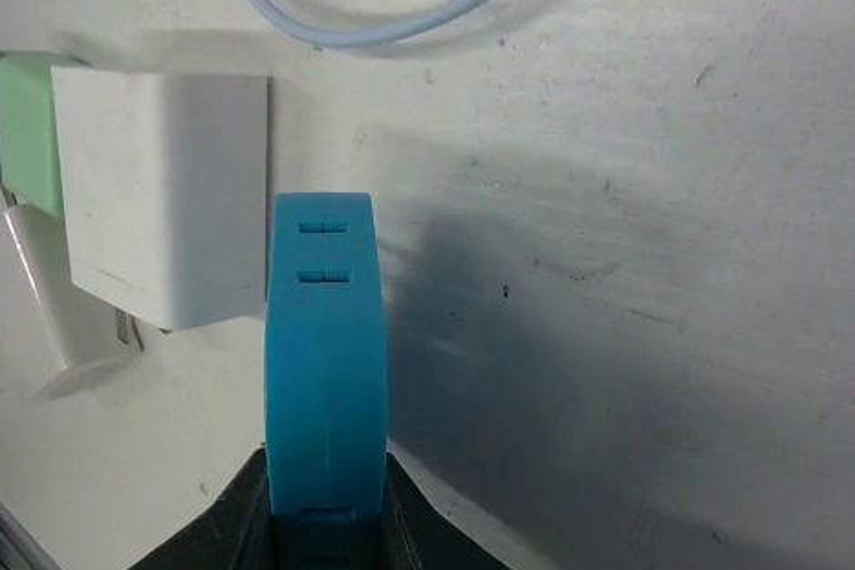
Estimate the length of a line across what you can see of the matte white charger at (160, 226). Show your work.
Actual size ≈ 5.4 cm
Endpoints: (160, 74), (160, 327)
Size in pixels = 327 - 74 = 253 px
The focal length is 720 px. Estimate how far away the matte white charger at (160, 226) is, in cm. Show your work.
Depth = focal length × actual size / size in pixels = 720 × 5.4 / 253 = 15.4 cm
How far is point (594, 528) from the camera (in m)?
0.130
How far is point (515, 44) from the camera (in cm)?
11.8
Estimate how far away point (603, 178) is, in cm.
11.3
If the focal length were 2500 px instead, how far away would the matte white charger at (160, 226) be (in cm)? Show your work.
Depth = focal length × actual size / size in pixels = 2500 × 5.4 / 253 = 53.4 cm
